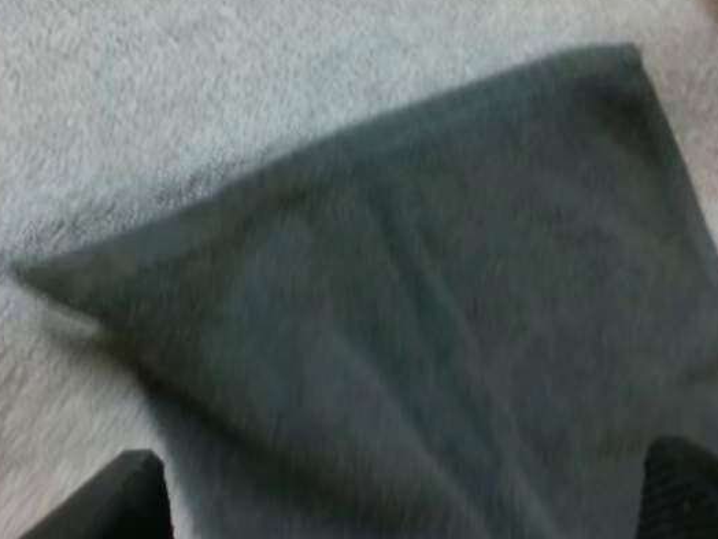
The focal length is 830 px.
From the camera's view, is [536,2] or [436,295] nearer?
[436,295]

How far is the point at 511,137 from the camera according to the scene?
0.34 metres

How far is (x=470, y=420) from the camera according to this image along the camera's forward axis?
305 mm

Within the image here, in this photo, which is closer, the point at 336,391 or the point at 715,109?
the point at 336,391

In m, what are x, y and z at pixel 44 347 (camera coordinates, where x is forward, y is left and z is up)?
(0.246, 0.092, -0.023)

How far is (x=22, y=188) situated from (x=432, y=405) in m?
0.15

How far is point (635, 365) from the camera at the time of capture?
34.3cm

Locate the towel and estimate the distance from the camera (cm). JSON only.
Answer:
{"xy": [437, 332], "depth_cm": 30.5}

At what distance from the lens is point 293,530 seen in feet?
0.88

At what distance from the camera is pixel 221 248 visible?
274 mm

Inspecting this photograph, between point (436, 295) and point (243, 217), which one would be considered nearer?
point (243, 217)

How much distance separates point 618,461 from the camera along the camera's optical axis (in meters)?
0.33

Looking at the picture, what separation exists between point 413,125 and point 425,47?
0.03 metres

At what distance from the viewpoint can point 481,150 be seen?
32.8 centimetres

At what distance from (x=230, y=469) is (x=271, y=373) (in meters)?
0.03

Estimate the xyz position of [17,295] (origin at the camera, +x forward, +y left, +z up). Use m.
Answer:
(0.245, 0.099, -0.008)

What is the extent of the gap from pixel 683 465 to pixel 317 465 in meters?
0.20

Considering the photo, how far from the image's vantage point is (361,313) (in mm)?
293
